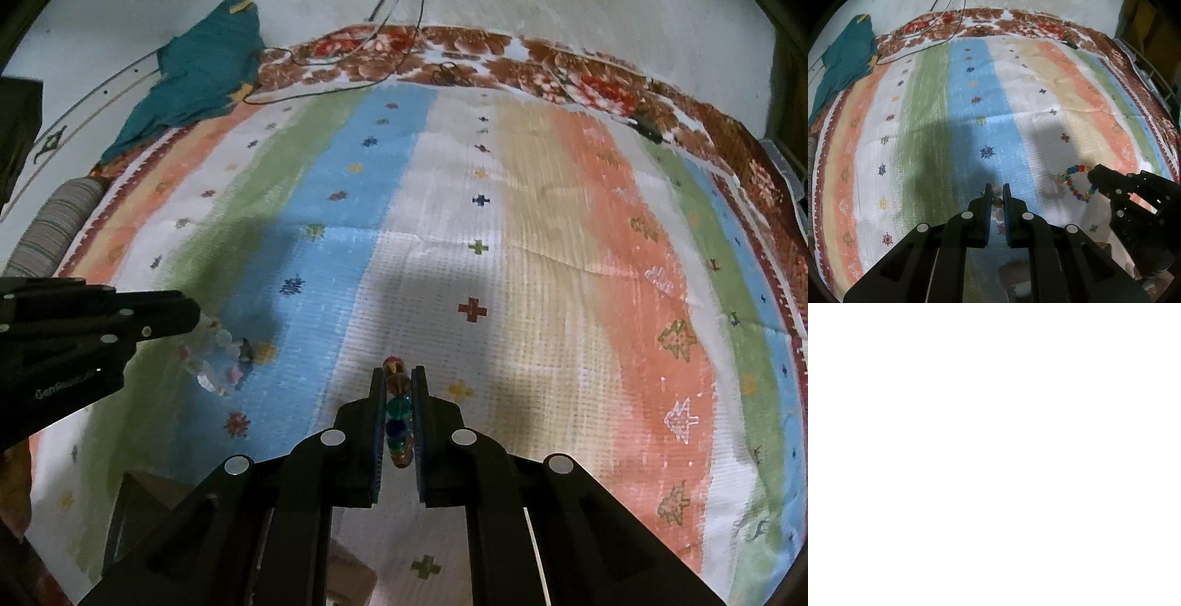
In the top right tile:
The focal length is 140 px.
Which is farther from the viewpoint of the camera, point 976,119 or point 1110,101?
point 1110,101

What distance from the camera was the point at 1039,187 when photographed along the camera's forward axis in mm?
205

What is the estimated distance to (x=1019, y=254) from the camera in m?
0.16

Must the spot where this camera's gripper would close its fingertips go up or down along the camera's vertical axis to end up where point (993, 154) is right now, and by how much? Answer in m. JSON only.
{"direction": "up", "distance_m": 0.034}

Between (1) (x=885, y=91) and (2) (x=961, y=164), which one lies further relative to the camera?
(1) (x=885, y=91)

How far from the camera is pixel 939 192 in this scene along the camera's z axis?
7.46 inches

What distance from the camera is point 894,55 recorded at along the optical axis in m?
0.35

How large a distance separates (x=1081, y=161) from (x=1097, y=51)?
31.44 inches

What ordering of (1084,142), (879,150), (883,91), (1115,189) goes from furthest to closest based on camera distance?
(883,91), (1084,142), (879,150), (1115,189)

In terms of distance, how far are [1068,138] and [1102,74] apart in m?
0.46

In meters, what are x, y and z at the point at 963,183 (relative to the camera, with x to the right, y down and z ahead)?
(-0.048, 0.043, 0.200)

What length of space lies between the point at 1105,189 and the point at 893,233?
0.28 metres

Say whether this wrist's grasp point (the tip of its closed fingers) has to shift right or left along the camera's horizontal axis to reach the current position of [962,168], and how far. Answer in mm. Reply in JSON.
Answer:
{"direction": "left", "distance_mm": 50}

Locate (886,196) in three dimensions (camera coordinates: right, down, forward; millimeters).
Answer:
(-176, 69, 171)

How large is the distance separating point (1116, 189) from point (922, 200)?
0.24 m

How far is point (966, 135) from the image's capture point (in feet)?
0.76

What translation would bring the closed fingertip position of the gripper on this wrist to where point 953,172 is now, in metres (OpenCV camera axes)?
(-0.065, -0.007, 0.074)

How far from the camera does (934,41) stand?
38.6 cm

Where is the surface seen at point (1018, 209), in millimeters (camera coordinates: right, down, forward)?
(14, 36, 86)

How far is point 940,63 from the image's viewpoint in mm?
317

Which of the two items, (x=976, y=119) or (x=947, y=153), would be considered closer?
(x=947, y=153)

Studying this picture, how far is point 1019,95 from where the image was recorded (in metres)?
0.28

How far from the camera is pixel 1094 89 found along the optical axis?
1.089 feet

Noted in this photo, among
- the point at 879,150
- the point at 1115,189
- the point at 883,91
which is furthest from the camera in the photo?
the point at 883,91

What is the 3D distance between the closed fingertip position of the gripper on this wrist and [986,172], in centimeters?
8.1

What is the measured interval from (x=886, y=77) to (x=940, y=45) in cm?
21.1

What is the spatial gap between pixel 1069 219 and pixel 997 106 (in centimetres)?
23.4
